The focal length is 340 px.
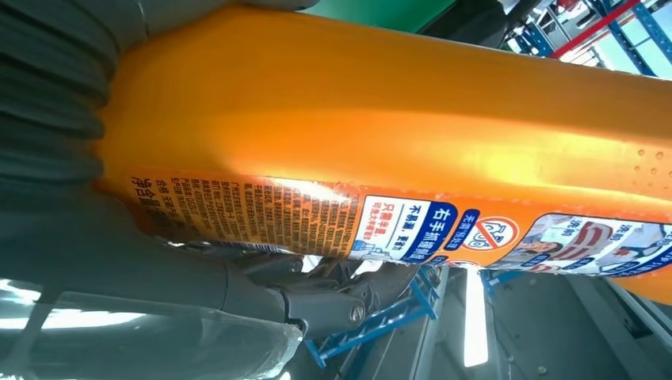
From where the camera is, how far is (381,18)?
54.6 centimetres

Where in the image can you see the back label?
(395, 225)
